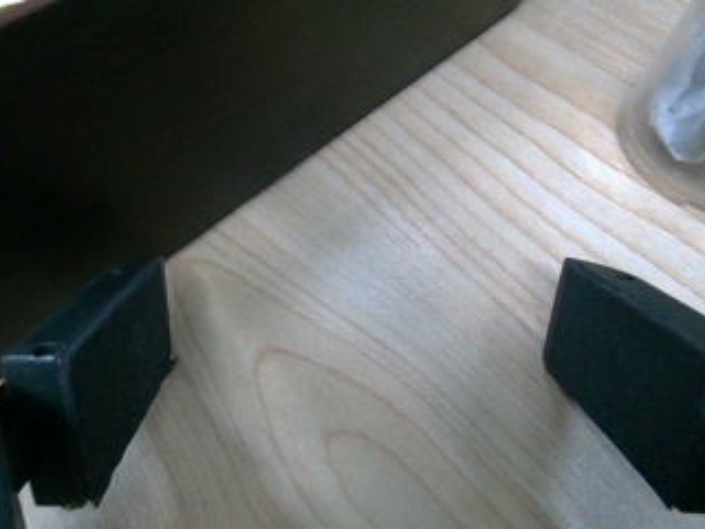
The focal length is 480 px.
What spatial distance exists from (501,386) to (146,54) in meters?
0.09

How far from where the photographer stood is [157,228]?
9.6cm

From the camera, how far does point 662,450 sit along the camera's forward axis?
0.228ft

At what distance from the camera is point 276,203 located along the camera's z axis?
0.12 m

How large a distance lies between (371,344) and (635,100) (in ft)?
0.35

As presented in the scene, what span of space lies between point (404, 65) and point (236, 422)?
9.8 cm

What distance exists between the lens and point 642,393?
0.07 meters

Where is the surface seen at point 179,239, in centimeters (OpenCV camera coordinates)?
(-3.9, -0.6, 10.5)

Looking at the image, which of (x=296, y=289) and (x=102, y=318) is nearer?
(x=102, y=318)

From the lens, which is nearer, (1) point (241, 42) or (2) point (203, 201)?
(1) point (241, 42)

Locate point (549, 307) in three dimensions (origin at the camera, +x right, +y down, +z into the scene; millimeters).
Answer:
(44, 10, 112)

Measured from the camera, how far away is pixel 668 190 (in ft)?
0.42

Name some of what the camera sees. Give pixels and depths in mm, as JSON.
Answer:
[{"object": "tray wall", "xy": [117, 133], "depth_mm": 73}]

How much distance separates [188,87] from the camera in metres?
0.08

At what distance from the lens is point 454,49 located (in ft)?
0.48

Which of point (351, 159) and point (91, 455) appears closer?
point (91, 455)

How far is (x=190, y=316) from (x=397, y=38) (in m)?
0.08

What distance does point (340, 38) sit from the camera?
0.330ft
